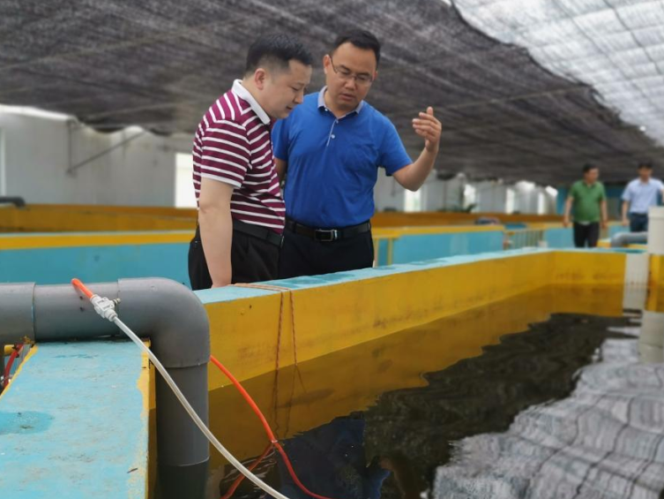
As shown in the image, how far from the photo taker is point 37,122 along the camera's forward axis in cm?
1488

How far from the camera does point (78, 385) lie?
129cm

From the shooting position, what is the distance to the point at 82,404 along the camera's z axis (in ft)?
3.95

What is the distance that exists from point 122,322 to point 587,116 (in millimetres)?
11951

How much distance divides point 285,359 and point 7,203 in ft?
40.4

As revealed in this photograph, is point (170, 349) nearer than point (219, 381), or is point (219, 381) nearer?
point (170, 349)

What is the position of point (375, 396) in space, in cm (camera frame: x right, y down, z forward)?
(19, 64, 256)

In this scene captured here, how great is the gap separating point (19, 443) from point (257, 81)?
161 cm

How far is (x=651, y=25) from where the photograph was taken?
6495 mm

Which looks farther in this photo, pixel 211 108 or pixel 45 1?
pixel 45 1

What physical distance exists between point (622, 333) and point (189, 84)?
831 centimetres

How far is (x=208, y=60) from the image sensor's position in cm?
867

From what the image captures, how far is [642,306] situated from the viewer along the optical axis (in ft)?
17.2

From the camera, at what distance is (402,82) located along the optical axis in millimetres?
9548

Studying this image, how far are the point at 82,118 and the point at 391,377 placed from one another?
556 inches

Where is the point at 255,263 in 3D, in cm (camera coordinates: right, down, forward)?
(-33, 6, 262)

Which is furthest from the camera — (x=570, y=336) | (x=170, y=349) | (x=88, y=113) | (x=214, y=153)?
(x=88, y=113)

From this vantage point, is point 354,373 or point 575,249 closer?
point 354,373

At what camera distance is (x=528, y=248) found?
6.00m

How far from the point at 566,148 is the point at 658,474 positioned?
623 inches

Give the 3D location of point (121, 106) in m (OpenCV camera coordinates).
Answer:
(-4.25, -2.89, 12.57)

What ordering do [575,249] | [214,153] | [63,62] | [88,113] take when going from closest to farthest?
[214,153]
[575,249]
[63,62]
[88,113]

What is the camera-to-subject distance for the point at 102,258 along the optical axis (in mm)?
4472
